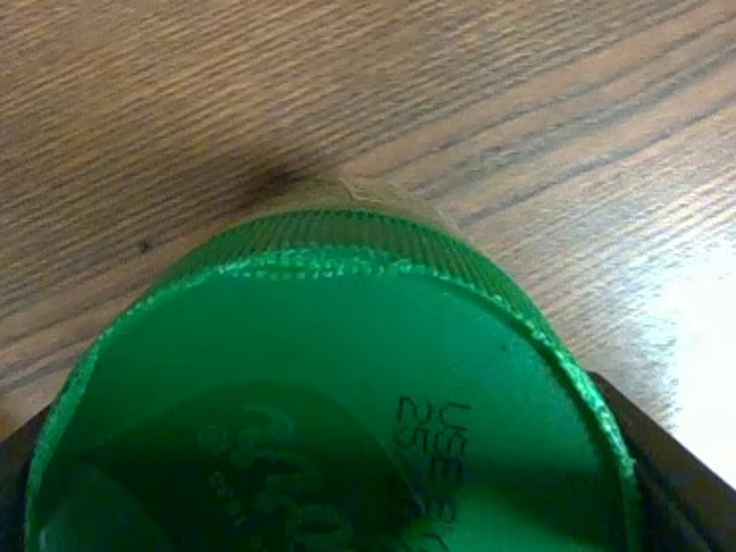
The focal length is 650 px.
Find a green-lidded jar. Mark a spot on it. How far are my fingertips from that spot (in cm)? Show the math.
Where the fingertips would meet: at (307, 424), depth ≈ 9.5 cm
Green-lidded jar: at (333, 400), depth ≈ 6.5 cm
Ahead = object depth − fingertip depth = 6.5 − 9.5 = -3.0 cm
Right of the fingertips ≈ 0.3 cm
Down from the fingertips ≈ -1.3 cm
Total distance = √(ahead² + right² + down²) = √((-3.0)² + 0.3² + (-1.3)²) = 3.3 cm
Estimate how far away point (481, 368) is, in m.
0.064
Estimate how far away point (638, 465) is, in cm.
6.7
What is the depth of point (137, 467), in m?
0.067
